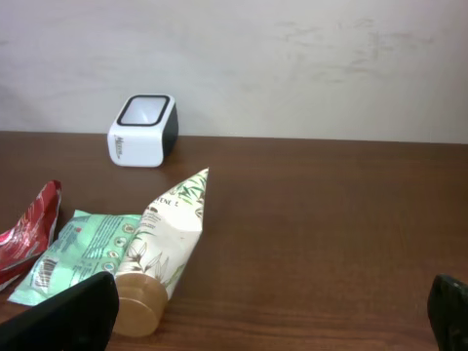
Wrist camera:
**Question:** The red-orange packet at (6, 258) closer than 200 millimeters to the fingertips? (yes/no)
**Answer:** no

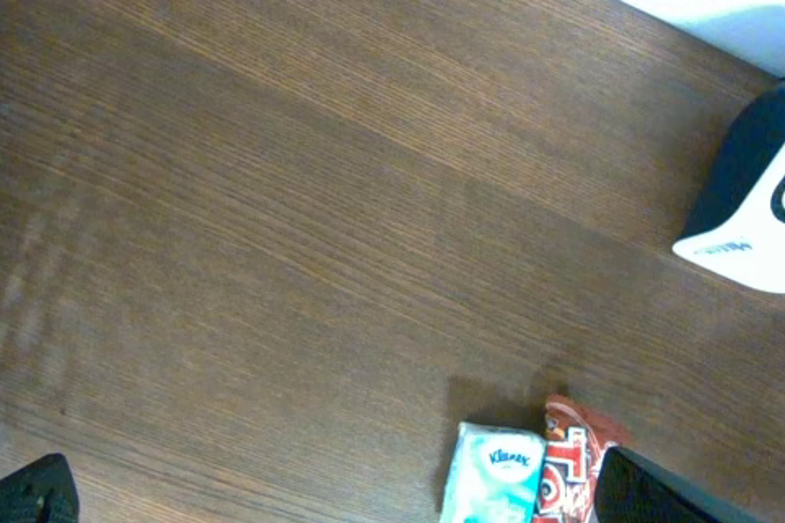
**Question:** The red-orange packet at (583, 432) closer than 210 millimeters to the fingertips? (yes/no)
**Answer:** no

